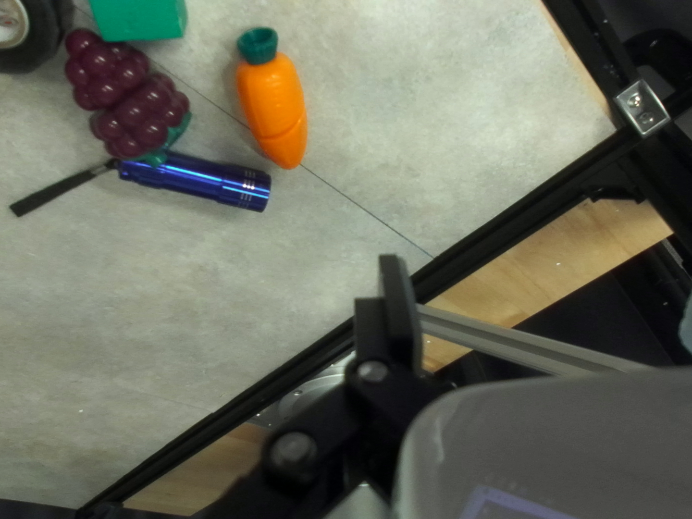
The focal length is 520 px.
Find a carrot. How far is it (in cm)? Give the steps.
Pixel: (270, 92)
Opposite edges: (253, 29), (290, 169)
Span in pixels = √((290 - 253)² + (169 - 29)²) = 145 px
True span ≈ 7.9 cm
Depth = focal length × true span / span in pixels = 520 × 7.9 / 145 = 28.3 cm
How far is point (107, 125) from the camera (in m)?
0.26
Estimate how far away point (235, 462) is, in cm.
64.9
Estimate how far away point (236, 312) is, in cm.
43.8
